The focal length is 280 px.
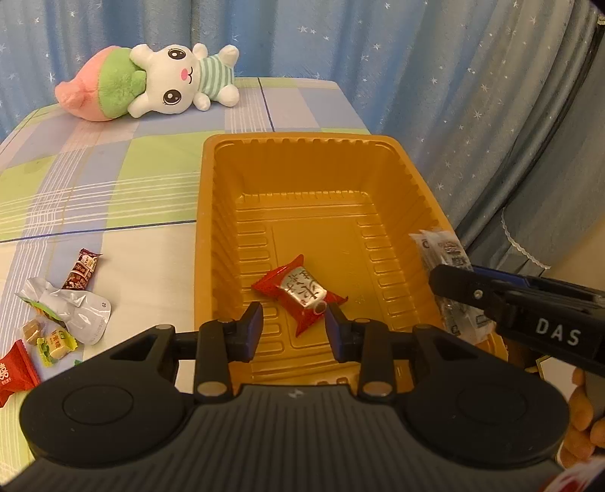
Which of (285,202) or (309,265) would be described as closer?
(309,265)

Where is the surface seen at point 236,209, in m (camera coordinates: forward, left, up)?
(0.292, 0.063, 0.032)

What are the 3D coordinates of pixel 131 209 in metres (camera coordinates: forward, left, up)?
(0.282, 0.187, 0.035)

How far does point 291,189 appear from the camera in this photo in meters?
0.315

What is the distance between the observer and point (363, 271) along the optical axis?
269 mm

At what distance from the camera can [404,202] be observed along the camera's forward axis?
0.900 feet

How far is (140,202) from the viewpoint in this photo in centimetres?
29.0

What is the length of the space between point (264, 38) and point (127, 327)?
650 millimetres

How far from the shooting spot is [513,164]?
0.869m

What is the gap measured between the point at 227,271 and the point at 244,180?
0.396 ft

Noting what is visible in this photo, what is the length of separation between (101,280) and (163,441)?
0.811ft

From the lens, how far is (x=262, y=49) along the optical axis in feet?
1.854

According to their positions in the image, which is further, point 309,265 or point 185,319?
point 309,265

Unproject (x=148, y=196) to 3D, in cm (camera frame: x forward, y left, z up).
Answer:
(29.5, 17.1, 5.0)

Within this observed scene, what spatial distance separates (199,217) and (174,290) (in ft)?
0.257

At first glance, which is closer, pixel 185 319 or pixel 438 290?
pixel 438 290

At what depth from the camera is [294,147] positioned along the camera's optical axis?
283mm

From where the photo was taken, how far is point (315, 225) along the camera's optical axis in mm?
296

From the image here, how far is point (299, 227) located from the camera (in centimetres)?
29.1

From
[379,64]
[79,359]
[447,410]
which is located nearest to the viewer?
[447,410]

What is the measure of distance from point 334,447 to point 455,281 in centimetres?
13.0

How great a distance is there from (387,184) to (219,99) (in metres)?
0.317

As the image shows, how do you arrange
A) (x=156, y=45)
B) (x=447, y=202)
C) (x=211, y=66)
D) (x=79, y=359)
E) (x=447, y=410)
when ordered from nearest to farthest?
(x=447, y=410), (x=79, y=359), (x=211, y=66), (x=156, y=45), (x=447, y=202)
